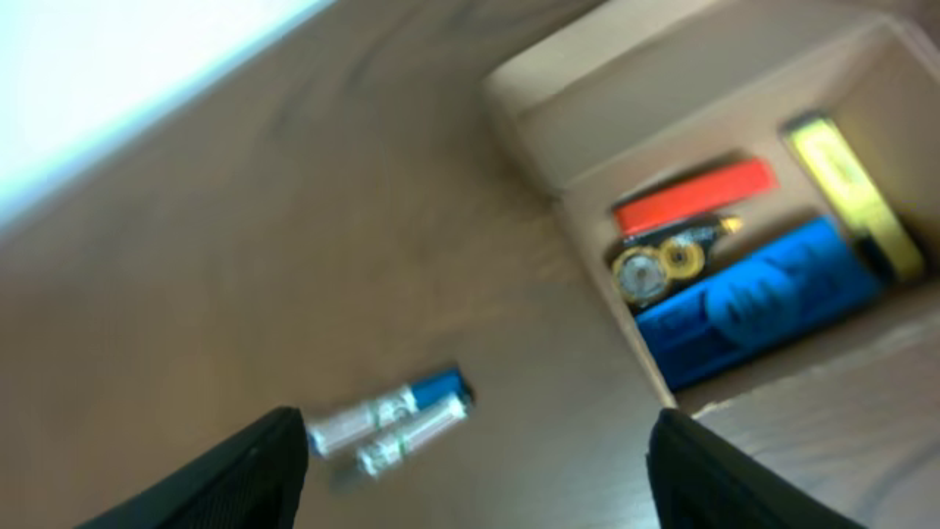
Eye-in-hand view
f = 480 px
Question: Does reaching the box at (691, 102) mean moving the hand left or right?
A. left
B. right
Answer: B

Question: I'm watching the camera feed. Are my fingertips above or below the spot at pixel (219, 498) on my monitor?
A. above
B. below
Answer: A

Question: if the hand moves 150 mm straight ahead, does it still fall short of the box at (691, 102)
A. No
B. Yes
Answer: B

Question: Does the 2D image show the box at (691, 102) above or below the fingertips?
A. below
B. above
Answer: B

